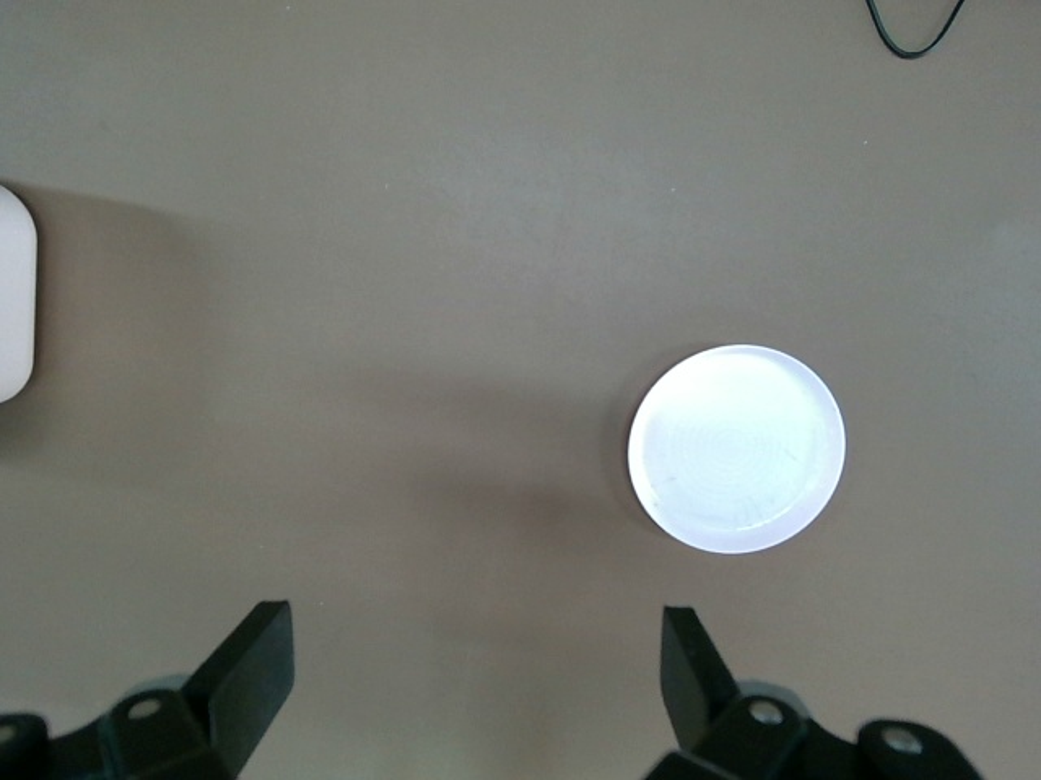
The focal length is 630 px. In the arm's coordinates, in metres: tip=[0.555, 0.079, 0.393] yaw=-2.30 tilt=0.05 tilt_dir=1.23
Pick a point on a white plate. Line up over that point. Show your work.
White plate: pixel (739, 434)
Where the gripper would land: (529, 399)
Error right in the image ≈ 0.185 m
Error up in the image ≈ -0.033 m
Image right, in the arm's axes = (cos(yaw), sin(yaw)) = (cos(-2.30), sin(-2.30)) = (-0.666, -0.746)
Image up, in the arm's axes = (-sin(yaw), cos(yaw)) = (0.746, -0.666)
Move = error right · image right + error up · image up = 0.185 · (-0.666, -0.746) + (-0.033) · (0.746, -0.666) = (-0.148, -0.116) m
Target = tip + move = (0.555, 0.079) + (-0.148, -0.116) = (0.407, -0.037) m
Length of the move = √((-0.148)² + (-0.116)²) = 0.188 m
Lined up already (within 0.02 m)? 0.188 ≥ 0.02, so no
